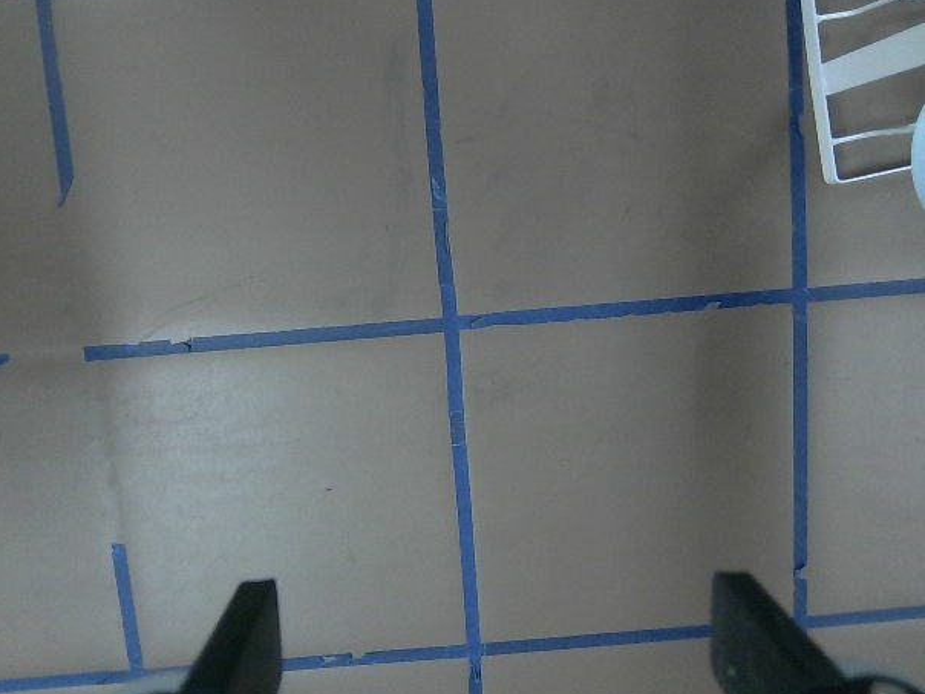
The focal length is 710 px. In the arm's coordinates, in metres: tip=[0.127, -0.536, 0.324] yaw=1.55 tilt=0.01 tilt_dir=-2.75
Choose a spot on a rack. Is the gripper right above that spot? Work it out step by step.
Rack: pixel (866, 75)
Spot straight below the gripper: (459, 380)
Error right in the picture ~ 0.236 m
Error up in the picture ~ 0.185 m
Picture right, in the arm's axes = (cos(yaw), sin(yaw)) = (cos(1.55), sin(1.55)) = (0.021, 1.000)
Picture up, in the arm's axes = (-sin(yaw), cos(yaw)) = (-1.000, 0.021)
Move = error right * picture right + error up * picture up = 0.236 * (0.021, 1.000) + 0.185 * (-1.000, 0.021) = (-0.180, 0.240) m
Target = tip + move = (0.127, -0.536) + (-0.180, 0.240) = (-0.053, -0.296) m
Distance to move = sqrt((-0.180)**2 + 0.240**2) = 0.300 m
Lined up (within 0.02 m)? 0.300 >= 0.02, so no
